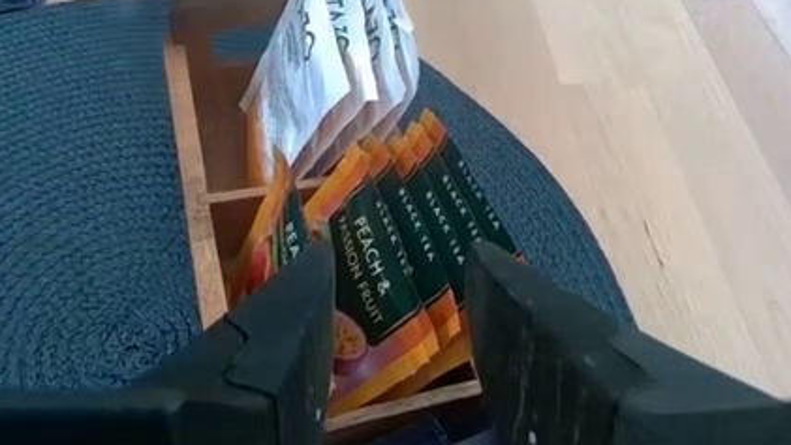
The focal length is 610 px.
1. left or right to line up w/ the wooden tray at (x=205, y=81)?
left
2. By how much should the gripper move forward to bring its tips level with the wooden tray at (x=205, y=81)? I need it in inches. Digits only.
5.9
